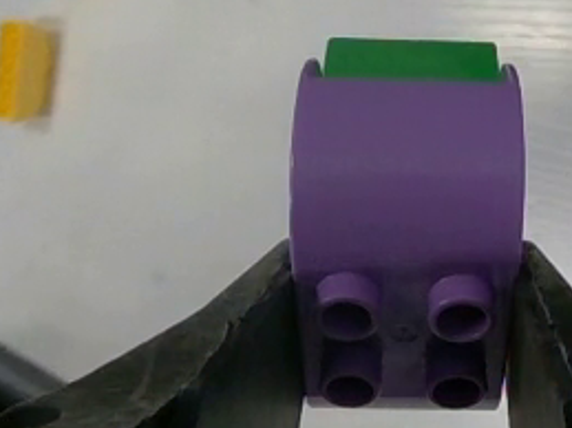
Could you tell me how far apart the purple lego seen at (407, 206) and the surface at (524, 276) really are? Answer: about 0.8 inches
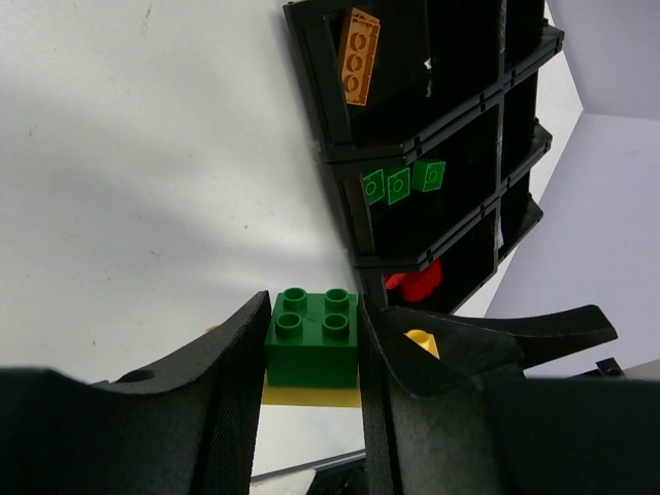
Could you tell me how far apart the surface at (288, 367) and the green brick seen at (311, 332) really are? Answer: about 0.5 inches
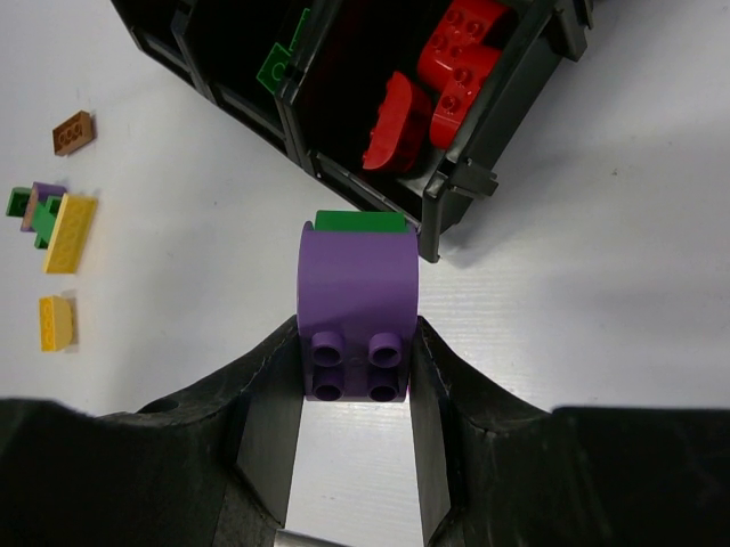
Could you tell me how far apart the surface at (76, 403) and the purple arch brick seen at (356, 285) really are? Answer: about 21.5 inches
